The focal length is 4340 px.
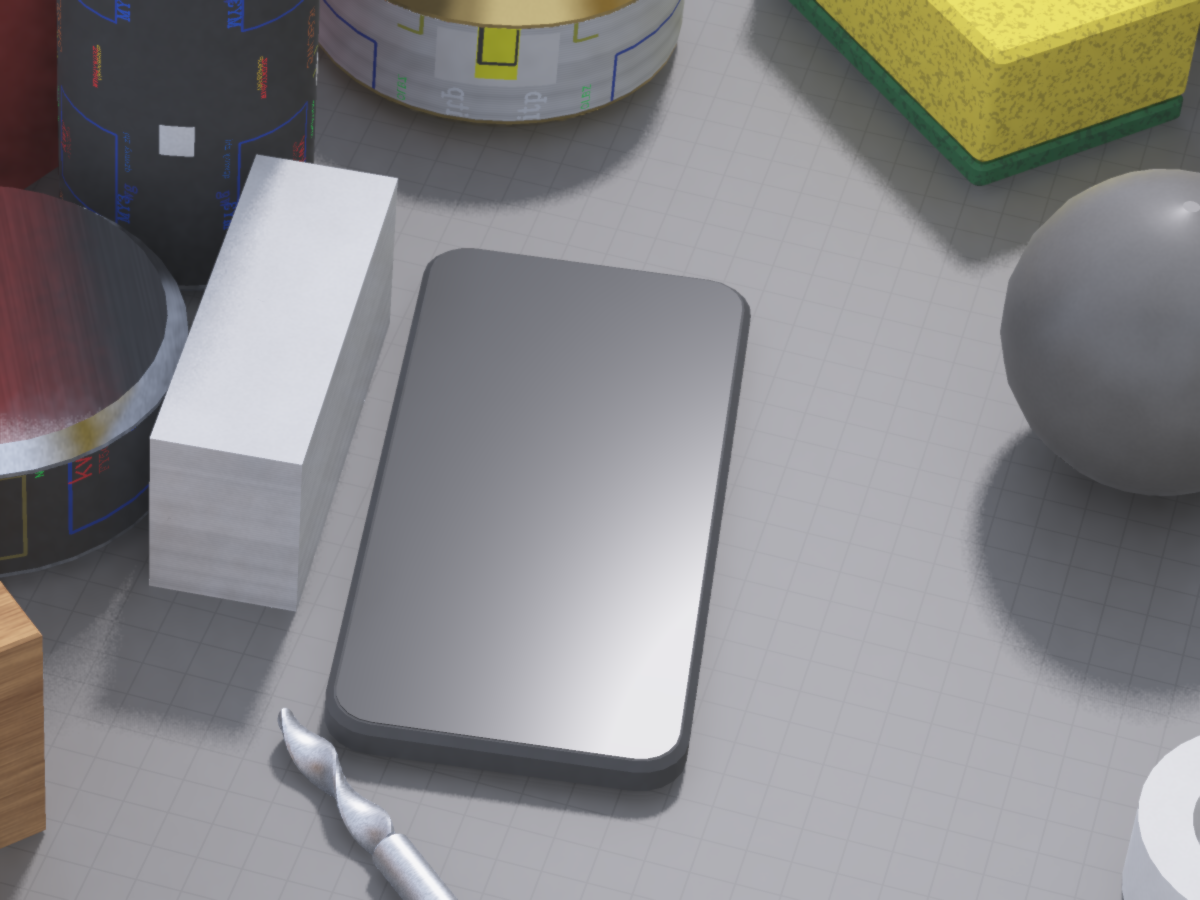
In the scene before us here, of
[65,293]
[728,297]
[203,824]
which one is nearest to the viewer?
[203,824]

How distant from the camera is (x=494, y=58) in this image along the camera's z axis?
3.060 feet

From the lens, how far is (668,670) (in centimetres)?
82.1

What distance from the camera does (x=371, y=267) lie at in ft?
2.816

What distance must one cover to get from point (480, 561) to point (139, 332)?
0.080m

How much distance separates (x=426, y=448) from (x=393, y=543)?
0.028m

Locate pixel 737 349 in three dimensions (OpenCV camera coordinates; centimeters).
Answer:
(2.8, -2.1, 89.0)

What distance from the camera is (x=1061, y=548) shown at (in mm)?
866

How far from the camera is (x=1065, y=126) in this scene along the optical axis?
37.37 inches

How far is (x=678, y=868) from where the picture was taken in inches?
31.33

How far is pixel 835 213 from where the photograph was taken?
3.076 feet

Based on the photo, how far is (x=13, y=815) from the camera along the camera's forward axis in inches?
30.81

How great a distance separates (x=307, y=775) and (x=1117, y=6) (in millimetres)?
266

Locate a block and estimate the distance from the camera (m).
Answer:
[272,384], 0.826 m

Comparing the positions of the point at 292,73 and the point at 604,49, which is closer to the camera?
the point at 292,73

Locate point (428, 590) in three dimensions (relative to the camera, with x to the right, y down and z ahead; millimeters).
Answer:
(-33, 27, 832)

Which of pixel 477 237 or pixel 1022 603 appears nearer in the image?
pixel 1022 603

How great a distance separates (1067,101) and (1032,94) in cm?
1.2
